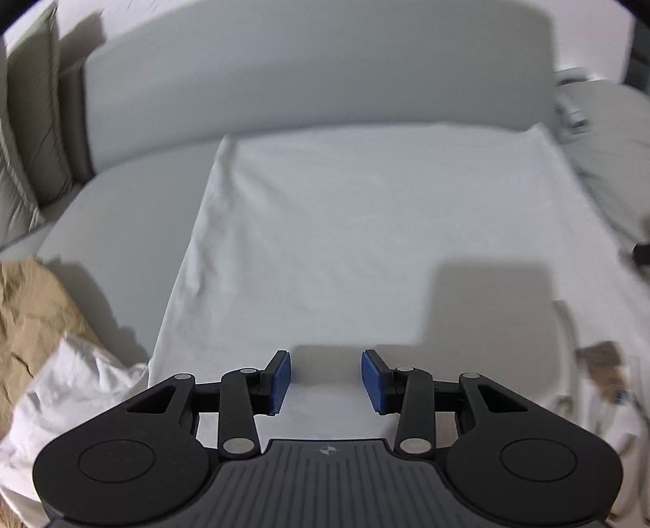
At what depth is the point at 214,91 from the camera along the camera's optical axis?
375 mm

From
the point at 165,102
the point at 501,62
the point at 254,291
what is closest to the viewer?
the point at 254,291

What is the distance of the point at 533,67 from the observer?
305 millimetres

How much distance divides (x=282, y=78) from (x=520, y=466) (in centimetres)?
46.9

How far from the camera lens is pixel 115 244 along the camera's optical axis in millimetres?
237

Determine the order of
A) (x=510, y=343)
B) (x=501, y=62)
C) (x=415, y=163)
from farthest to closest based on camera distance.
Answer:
(x=501, y=62) → (x=415, y=163) → (x=510, y=343)

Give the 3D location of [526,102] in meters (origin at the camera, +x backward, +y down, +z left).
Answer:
(-0.339, -0.275, -0.310)

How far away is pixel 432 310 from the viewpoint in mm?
167

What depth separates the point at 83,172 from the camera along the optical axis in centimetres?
43.3

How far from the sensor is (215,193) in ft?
0.84

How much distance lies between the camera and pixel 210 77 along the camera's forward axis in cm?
36.2

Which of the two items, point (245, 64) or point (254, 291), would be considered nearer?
point (254, 291)

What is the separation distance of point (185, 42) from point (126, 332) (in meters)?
0.45

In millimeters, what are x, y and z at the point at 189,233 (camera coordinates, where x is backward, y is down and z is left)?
(-231, -37, 116)

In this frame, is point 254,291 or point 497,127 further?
point 497,127

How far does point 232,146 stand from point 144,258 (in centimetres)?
17.4

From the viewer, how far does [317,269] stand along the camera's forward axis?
0.19 meters

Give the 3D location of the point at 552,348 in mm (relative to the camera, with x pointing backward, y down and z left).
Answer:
(-141, 42, -134)

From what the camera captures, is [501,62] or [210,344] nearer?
[210,344]

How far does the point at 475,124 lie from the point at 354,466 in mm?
465

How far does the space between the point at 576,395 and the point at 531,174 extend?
24.5 cm

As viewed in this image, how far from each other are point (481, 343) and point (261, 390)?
120 millimetres

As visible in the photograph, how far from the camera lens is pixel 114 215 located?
27.0 cm
